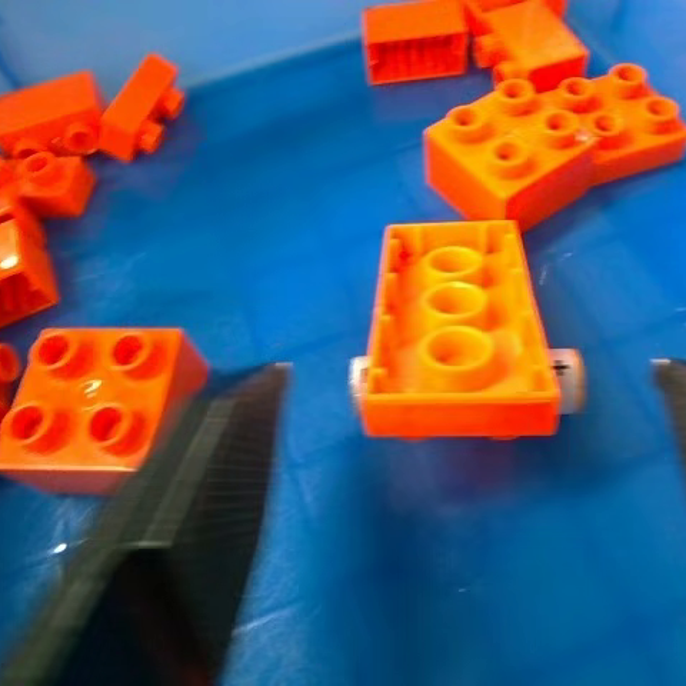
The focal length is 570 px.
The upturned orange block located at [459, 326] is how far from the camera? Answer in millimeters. 107 mm
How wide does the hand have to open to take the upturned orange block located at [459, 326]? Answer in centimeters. 3.2 cm
